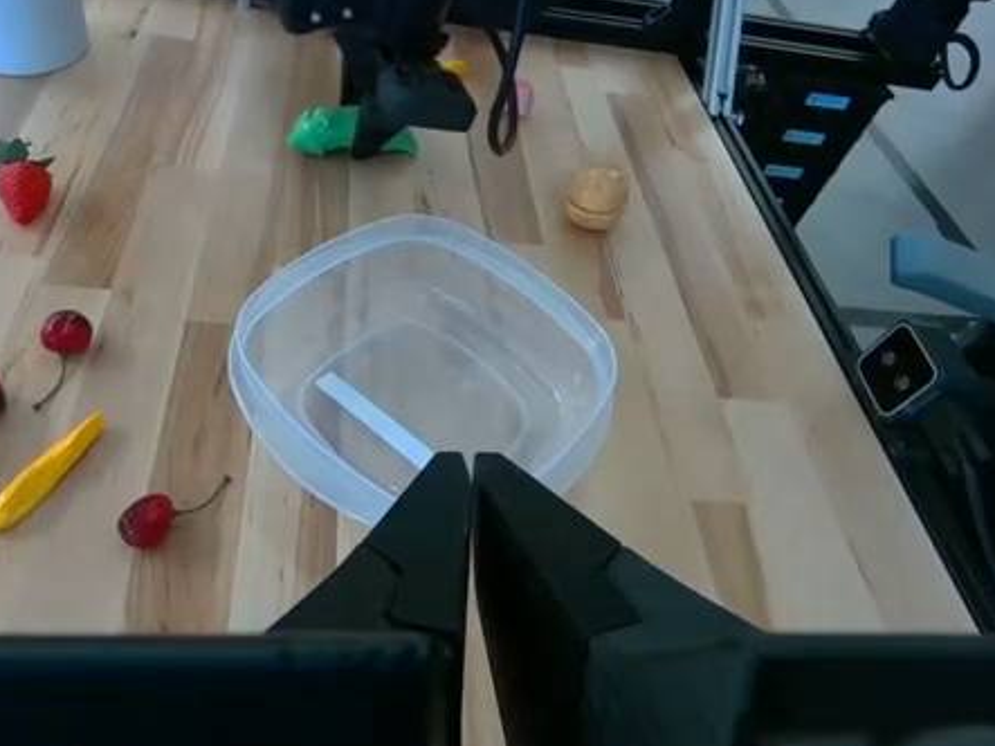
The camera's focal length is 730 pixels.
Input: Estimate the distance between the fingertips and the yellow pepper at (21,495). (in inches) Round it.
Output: Around 11 in to the yellow pepper at (21,495).
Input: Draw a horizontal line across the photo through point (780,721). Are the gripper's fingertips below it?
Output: No.
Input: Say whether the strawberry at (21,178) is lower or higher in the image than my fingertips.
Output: The strawberry at (21,178) is higher in the image.
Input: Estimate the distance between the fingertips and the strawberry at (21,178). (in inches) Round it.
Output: Around 16 in to the strawberry at (21,178).
